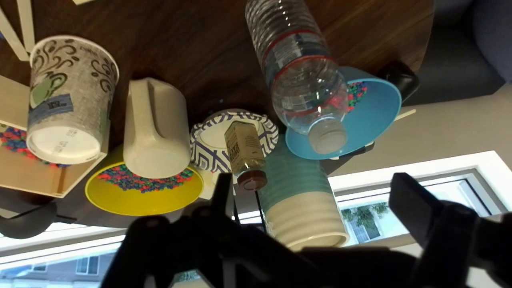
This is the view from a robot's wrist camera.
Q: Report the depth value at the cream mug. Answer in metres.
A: 0.345
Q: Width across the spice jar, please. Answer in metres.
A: 0.052
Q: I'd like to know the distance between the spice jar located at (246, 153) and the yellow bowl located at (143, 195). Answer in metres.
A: 0.240
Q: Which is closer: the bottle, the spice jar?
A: bottle
